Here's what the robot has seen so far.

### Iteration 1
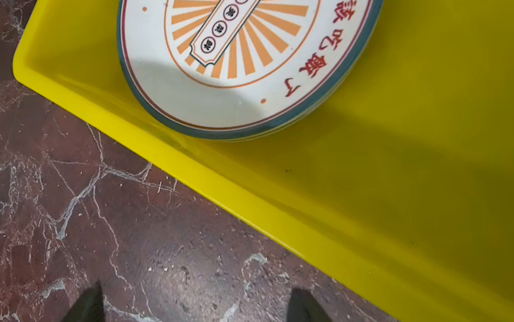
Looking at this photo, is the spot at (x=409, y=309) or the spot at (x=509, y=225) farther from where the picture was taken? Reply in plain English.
The spot at (x=509, y=225) is deeper.
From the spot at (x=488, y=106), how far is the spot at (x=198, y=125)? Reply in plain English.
They're about 16.9 cm apart.

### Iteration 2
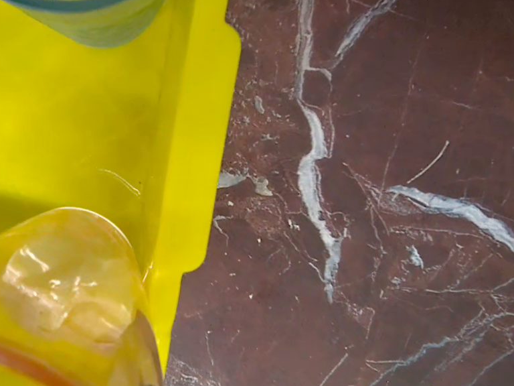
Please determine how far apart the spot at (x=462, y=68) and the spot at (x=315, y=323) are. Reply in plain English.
It comes to 17.1 cm.
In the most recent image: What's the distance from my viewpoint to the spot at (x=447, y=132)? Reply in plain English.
30.7 cm from the camera.
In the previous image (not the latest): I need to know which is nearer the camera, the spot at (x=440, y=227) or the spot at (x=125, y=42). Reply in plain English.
The spot at (x=440, y=227) sits closer.
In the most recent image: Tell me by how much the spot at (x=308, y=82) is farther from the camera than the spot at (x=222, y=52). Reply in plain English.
11.3 cm, approximately.
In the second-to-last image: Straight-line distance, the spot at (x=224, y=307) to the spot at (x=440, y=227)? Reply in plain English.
About 14.7 cm apart.
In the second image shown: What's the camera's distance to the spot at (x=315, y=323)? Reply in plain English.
That's 30.4 cm.
